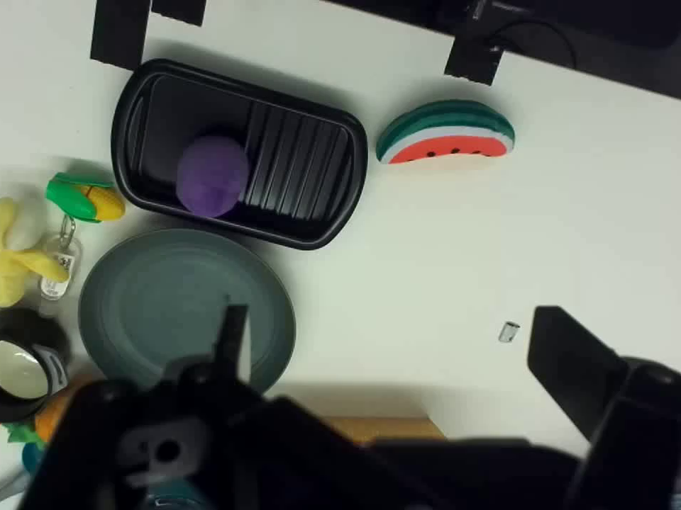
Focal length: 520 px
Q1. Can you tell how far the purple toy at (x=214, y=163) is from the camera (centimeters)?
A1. Approximately 50.0cm

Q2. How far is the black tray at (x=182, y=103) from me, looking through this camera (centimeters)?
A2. Approximately 52.4cm

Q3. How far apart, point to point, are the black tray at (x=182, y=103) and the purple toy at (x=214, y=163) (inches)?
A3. Approximately 3.1in

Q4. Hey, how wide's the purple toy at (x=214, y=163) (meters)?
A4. Approximately 0.068m

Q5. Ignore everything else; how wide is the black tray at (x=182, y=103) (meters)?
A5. Approximately 0.148m

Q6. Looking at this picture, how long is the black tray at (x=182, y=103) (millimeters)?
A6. Approximately 258mm

